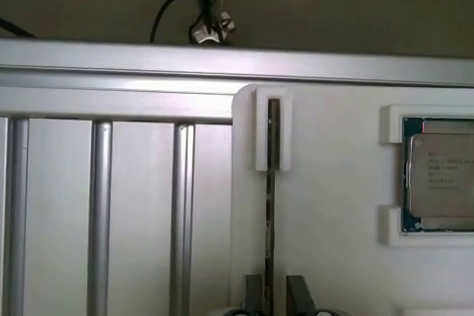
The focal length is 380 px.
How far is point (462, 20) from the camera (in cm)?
109.5
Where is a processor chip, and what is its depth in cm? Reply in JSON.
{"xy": [451, 155], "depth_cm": 16.9}
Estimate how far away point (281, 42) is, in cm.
106.5
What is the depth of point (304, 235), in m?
0.179
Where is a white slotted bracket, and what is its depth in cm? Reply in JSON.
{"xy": [263, 94], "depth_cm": 15.6}
